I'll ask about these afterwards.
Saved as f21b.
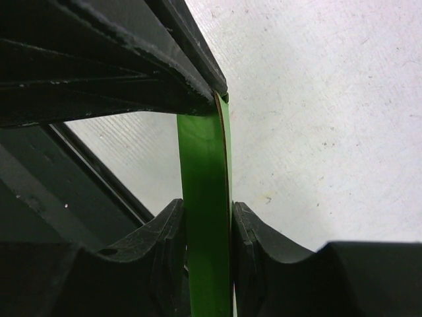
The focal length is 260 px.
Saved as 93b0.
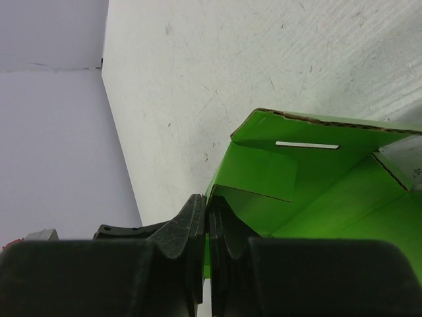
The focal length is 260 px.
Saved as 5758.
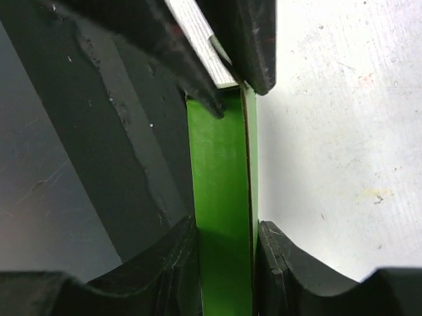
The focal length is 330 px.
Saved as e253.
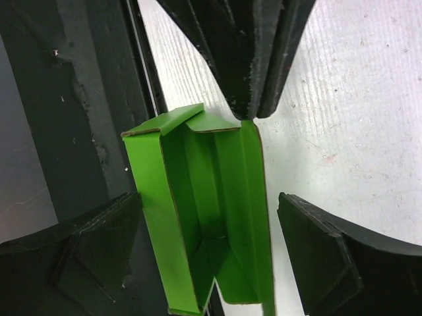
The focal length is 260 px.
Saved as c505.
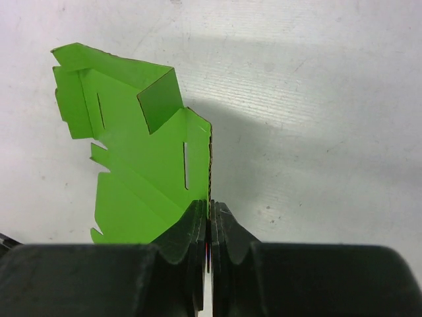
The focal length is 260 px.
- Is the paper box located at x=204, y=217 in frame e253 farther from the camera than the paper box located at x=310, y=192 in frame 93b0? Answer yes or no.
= Yes
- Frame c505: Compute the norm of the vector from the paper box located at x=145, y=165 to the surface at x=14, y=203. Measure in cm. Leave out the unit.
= 43.1
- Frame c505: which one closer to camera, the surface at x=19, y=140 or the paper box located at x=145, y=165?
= paper box located at x=145, y=165
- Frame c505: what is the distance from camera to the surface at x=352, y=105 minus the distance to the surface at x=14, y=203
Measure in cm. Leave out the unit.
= -19.9
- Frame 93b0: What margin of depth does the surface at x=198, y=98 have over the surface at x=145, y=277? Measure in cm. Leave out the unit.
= 26.4
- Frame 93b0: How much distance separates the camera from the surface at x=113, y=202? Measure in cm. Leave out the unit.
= 73.3
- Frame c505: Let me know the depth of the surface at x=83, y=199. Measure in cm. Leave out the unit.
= 41.8
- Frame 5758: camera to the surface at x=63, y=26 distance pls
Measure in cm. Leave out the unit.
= 29.2
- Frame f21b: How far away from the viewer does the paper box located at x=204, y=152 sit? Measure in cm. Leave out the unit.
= 11.6
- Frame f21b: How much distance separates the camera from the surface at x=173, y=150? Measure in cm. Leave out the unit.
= 25.6
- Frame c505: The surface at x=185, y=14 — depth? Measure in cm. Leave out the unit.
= 33.1
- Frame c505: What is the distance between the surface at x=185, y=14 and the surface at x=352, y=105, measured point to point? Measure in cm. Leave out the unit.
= 23.1
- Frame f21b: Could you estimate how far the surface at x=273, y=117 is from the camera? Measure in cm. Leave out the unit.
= 26.2
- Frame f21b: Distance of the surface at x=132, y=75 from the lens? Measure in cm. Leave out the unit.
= 7.0
